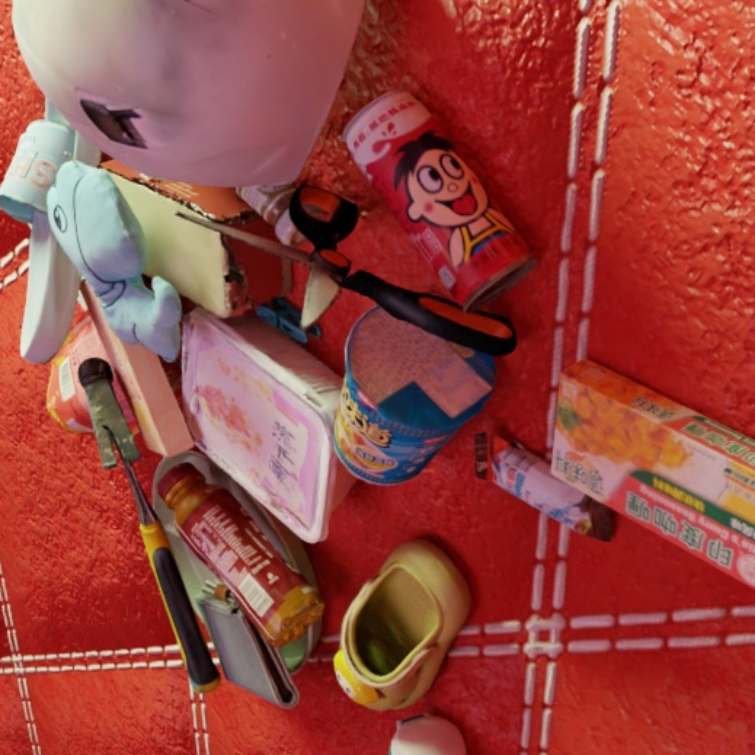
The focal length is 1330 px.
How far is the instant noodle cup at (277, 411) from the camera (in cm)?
103.0
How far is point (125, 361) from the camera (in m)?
1.159
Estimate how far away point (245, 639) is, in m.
1.171
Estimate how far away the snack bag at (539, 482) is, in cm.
85.4
